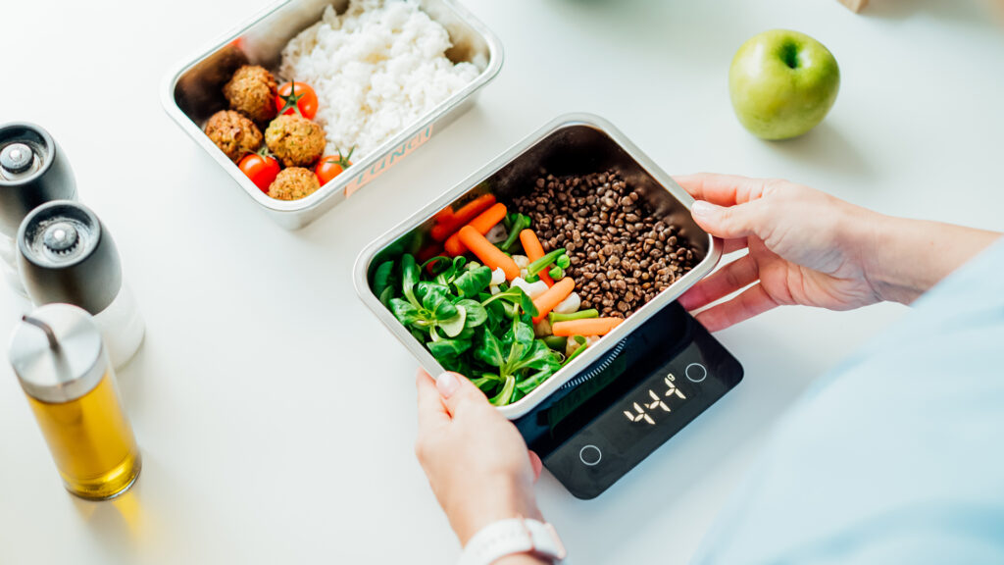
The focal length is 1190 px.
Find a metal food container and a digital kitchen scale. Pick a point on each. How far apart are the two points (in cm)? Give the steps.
Metal food container: at (519, 177), depth: about 77.1 cm
Digital kitchen scale: at (629, 402), depth: about 73.0 cm
Difference in the image plane: about 15.7 cm
Depth difference = 77.1 - 73.0 = 4.1 cm
Total distance = sqrt(difference in the image plane^2 + depth difference^2) = sqrt(15.7^2 + 4.1^2) = 16.2 cm
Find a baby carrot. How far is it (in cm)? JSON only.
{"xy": [585, 326], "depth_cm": 72.3}
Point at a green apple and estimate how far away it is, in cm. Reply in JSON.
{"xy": [782, 83], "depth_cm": 79.4}
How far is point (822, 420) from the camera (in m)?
0.476
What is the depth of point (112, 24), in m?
0.845
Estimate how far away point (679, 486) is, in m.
0.727
